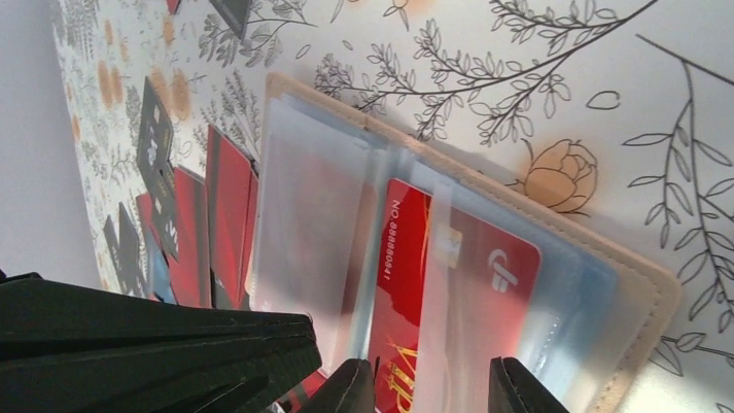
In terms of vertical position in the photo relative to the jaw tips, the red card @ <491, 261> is further up.
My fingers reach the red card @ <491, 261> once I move 1 inch right, 1 inch up and 1 inch forward.
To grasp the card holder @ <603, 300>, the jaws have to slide right.
